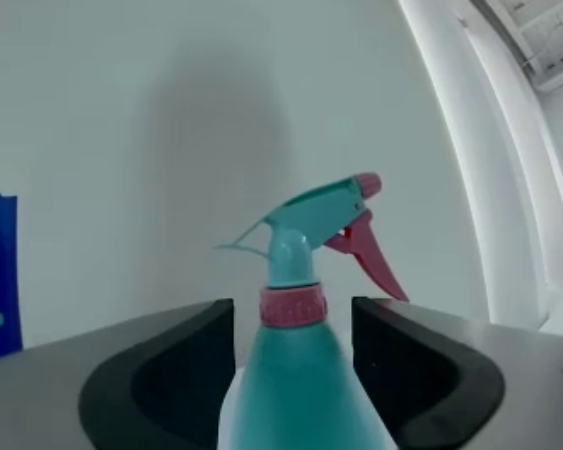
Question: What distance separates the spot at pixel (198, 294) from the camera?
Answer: The depth is 36.1 centimeters.

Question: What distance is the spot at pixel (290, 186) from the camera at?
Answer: The spot at pixel (290, 186) sits about 46.0 centimeters away.

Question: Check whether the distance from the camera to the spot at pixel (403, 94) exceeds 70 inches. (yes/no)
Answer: No.

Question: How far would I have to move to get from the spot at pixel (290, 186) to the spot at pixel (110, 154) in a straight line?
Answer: Approximately 29.8 centimeters.

